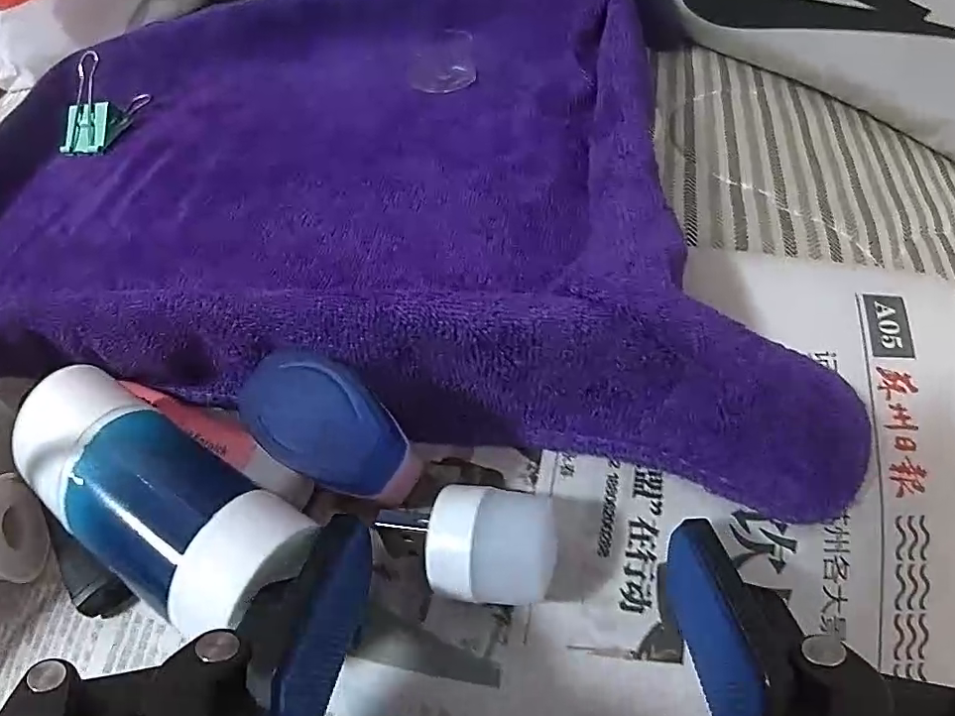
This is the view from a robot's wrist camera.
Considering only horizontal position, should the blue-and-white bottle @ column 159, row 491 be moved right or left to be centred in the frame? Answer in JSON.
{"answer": "right"}
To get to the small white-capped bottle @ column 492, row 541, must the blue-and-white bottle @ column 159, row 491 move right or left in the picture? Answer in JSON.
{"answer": "right"}
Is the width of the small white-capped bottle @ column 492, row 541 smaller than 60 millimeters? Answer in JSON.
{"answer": true}
